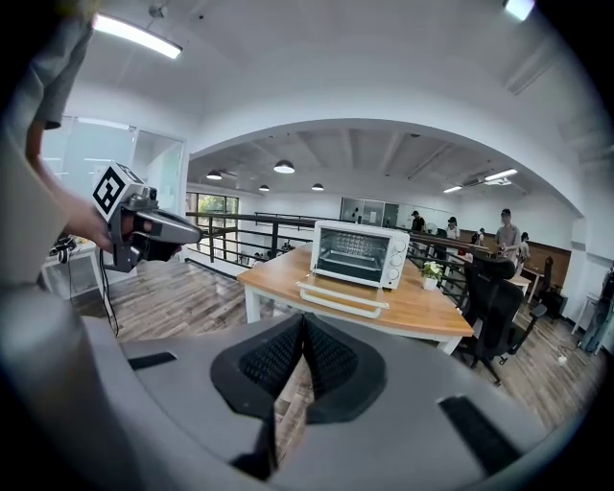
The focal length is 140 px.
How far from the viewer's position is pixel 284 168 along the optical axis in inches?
135.42

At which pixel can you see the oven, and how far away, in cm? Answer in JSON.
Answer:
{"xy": [357, 253], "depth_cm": 86.7}

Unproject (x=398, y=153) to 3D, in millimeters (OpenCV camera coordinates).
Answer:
(2859, -2799, 3705)

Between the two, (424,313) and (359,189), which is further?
(359,189)

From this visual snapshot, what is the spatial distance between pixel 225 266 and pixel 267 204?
4.16 m

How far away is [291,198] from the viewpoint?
5947 mm

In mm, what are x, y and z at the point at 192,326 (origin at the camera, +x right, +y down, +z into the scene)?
(-1090, 794, 1041)

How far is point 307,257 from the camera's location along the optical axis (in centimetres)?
101.7

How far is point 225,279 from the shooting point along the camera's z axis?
6.770ft

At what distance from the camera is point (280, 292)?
54.8 cm

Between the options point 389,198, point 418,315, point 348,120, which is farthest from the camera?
point 389,198

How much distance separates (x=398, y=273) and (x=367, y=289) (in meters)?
0.16

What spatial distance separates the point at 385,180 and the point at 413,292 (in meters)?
5.85

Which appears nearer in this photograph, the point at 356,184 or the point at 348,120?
the point at 348,120

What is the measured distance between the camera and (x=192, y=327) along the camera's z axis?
103.3cm

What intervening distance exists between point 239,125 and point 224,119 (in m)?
0.48

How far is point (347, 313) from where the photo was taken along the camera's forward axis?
464 millimetres

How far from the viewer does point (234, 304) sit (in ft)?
4.99
